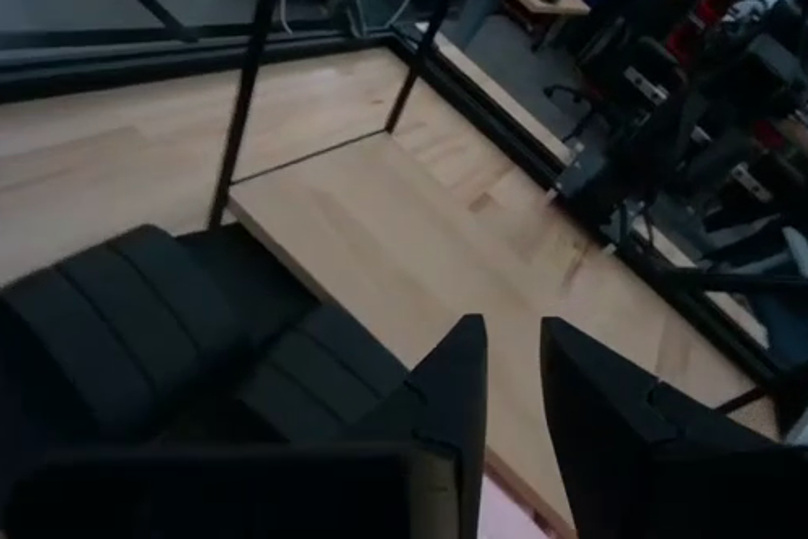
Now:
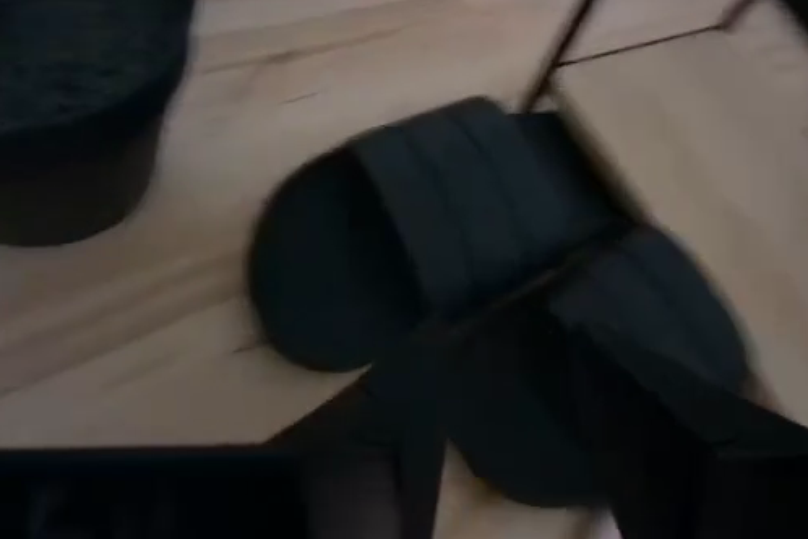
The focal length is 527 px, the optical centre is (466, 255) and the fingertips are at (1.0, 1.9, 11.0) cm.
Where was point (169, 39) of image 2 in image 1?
out of view
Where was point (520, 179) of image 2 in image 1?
[188, 292]
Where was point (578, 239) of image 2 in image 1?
[268, 333]
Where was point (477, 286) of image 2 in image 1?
[162, 398]
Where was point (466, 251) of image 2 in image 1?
[141, 368]
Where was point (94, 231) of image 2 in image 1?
out of view
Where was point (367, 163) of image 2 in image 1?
[18, 307]
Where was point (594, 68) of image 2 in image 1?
[267, 182]
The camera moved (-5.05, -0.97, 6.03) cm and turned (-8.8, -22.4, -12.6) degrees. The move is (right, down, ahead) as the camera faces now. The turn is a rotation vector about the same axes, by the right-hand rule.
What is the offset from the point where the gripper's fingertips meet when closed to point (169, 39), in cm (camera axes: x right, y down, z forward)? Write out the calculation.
Same point in image 1: out of view, so can't triangulate
Estimated depth ≈ 17.2 cm
Right of the camera = (x - centre x) * depth / focal length = (169 - 466) * 17.2 / 527 = -9.7 cm
Down from the camera = (y - centre y) * depth / focal length = (39 - 255) * 17.2 / 527 = -7.0 cm
Offset = (right, down, depth) - fingertips = (-9.7, -7.0, 17.2) - (1.0, 1.9, 11.0) = (-10.7, -8.9, 6.2) cm
Between the fingers? no
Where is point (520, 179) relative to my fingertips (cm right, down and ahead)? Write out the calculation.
Same point in image 1: (188, 292)
Lens distortion: small
Without the rotation = (188, 292) rotated by (8.8, 22.4, 12.6) degrees = (421, 177)
Shift in x = 421 - 520 = -99 px
Pixels from centre = 421 - 466 = -45 px
Depth = (focal length * move right - pixels from centre * move ahead) / shift = (527 * (-5.05) - (-45) * 6.03) / (-99) = (-2661.35 - (-271.35)) / (-99) = -2390 / (-99) = 24.1 cm
Right of the camera = (x - centre x) * depth / focal length = (520 - 466) * 24.1 / 527 = 2.5 cm
Down from the camera = (y - centre y) * depth / focal length = (179 - 255) * 24.1 / 527 = -3.5 cm
Offset = (right, down, depth) - fingertips = (2.5, -3.5, 24.1) - (1.0, 1.9, 11.0) = (1.5, -5.4, 13.1) cm
Between the fingers? no
